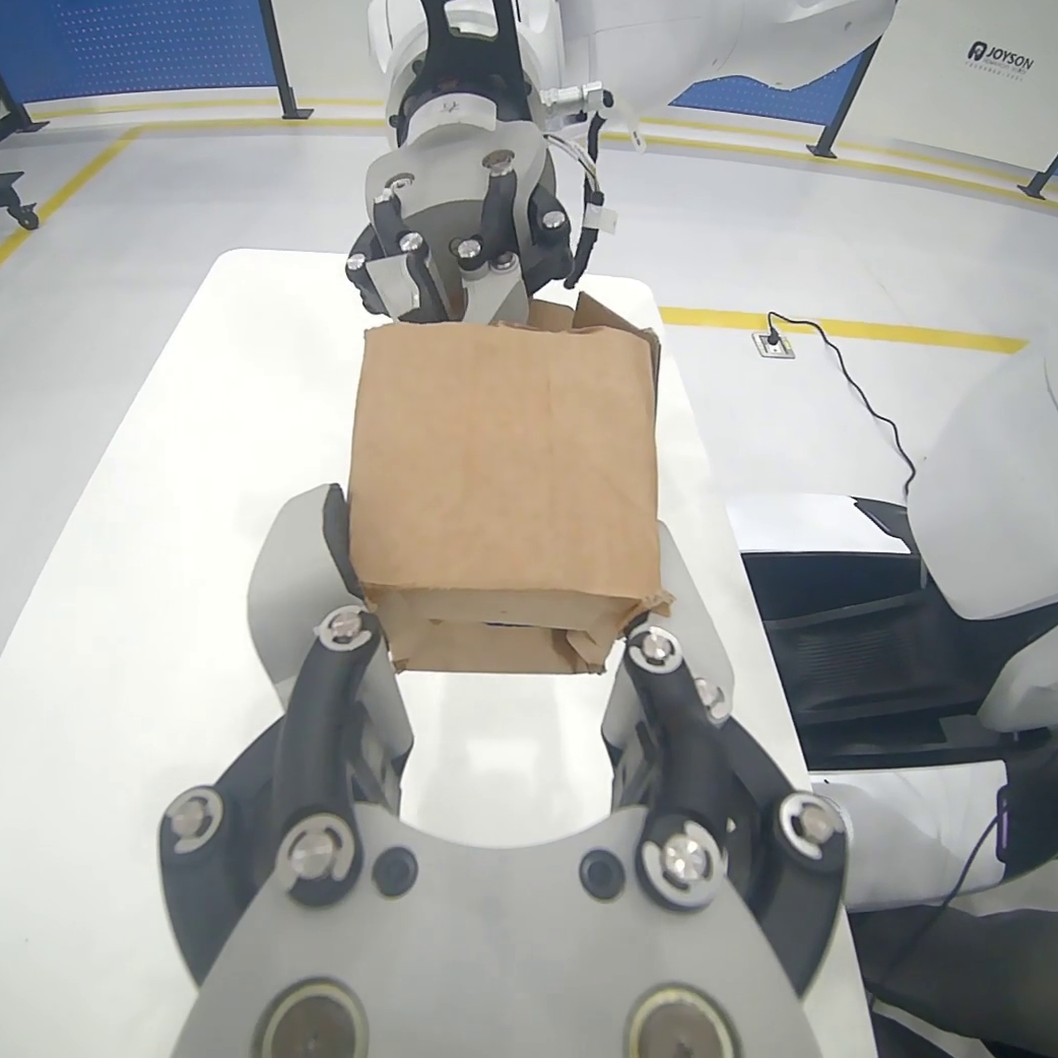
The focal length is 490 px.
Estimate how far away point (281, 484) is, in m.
0.443
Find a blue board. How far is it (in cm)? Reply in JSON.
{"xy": [109, 40], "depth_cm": 212.4}
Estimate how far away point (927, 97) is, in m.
2.326
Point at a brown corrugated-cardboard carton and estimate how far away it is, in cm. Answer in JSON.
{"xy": [502, 453], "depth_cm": 10.4}
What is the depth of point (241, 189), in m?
2.021
